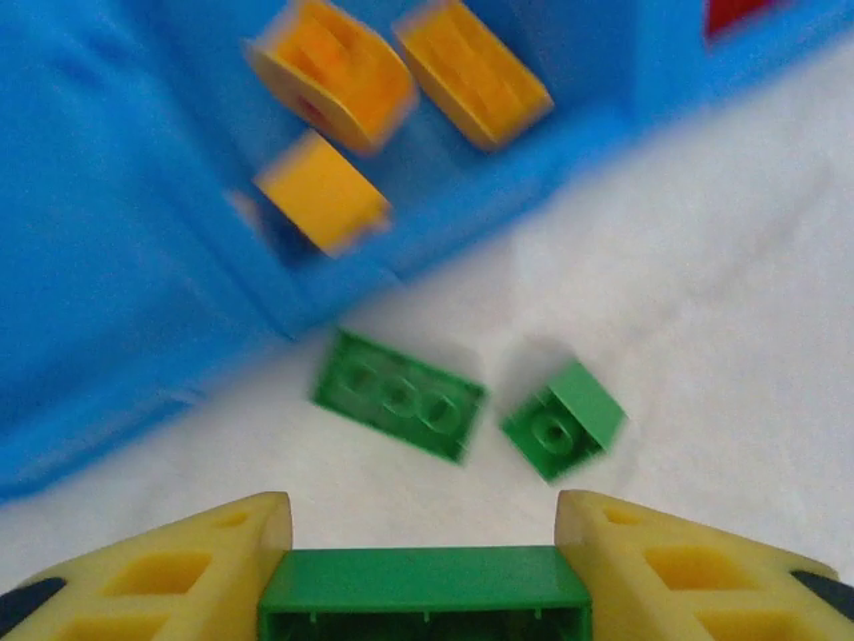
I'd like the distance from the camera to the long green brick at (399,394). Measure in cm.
20.1
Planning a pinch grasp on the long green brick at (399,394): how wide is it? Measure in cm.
3.0
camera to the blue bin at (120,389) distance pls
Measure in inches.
6.6
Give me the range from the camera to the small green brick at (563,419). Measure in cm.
19.4
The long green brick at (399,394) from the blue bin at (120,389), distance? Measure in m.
0.095
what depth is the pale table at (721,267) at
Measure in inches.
9.0
